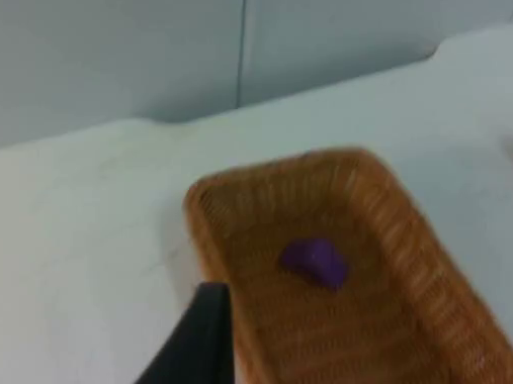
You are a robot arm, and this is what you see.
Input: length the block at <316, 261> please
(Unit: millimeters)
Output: 57mm
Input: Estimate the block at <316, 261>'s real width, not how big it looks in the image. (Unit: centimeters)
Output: 3.8cm
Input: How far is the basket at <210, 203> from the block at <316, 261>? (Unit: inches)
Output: 4.3in
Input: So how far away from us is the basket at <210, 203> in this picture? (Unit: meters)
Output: 0.571m
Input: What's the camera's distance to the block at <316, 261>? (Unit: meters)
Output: 0.549m
